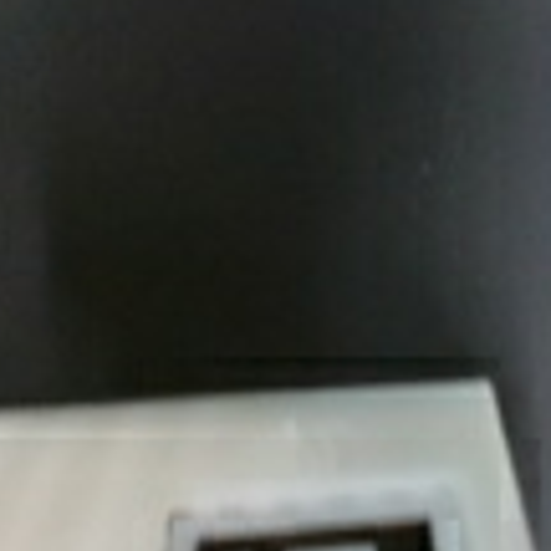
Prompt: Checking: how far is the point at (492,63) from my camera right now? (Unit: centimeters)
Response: 7.8 centimeters.

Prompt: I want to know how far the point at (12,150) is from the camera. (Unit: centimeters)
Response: 8.3 centimeters.

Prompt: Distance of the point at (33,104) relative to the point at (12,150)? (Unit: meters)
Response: 0.003 meters.

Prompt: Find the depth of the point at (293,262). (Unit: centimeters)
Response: 8.3 centimeters.

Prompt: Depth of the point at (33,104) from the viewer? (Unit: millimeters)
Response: 82 millimeters.

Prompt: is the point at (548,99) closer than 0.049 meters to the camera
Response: Nope.

